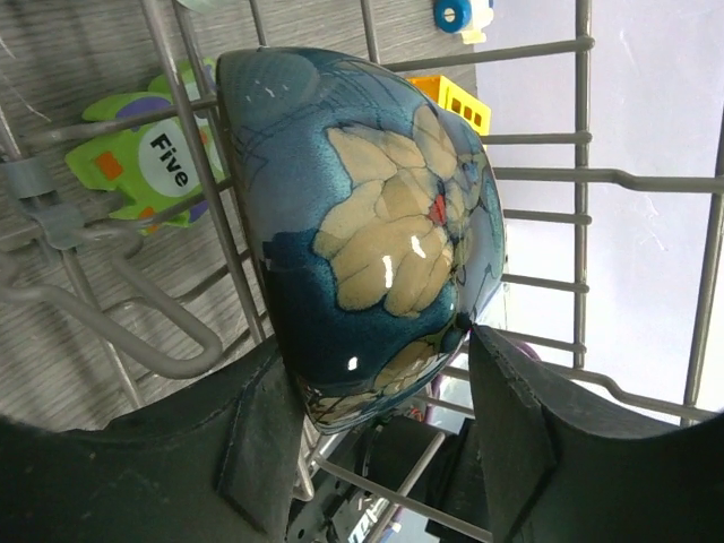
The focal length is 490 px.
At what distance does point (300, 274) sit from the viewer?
0.354 ft

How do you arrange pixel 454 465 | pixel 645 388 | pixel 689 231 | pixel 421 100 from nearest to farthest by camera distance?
pixel 421 100
pixel 454 465
pixel 689 231
pixel 645 388

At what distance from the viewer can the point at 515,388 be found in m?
0.089

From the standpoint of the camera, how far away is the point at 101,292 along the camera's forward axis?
0.669 ft

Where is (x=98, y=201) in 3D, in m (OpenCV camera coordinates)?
(-0.101, -0.027, 0.195)

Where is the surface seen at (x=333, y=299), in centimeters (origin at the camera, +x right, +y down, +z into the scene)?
(-0.6, 0.6, 11.1)

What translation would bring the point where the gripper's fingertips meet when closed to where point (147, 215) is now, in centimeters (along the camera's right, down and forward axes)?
(-9.1, -4.1, 4.7)

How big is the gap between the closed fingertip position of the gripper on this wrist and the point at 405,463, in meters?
0.223

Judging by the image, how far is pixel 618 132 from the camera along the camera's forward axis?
0.451 metres

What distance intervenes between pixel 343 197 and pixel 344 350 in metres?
0.035

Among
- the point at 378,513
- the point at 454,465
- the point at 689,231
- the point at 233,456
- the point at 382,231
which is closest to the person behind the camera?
the point at 233,456

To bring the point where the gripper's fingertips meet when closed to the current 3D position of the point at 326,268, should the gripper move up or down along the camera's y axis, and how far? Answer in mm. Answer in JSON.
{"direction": "up", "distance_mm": 19}

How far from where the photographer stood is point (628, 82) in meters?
0.424

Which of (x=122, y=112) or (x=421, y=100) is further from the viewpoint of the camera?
(x=122, y=112)

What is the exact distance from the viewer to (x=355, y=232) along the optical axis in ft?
0.364

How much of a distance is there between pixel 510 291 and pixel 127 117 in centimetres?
52.5

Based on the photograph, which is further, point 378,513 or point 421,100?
point 378,513

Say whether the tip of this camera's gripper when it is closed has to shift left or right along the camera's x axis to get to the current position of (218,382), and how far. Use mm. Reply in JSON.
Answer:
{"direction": "left", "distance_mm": 36}

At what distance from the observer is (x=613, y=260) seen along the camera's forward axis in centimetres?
52.1

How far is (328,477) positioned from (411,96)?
276mm

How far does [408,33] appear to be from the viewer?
35.8 centimetres

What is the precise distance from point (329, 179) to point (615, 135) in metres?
0.440

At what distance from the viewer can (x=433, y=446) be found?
0.336 m

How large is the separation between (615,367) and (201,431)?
63.0cm

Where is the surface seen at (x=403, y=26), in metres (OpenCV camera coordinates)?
(0.030, -0.176, 0.350)
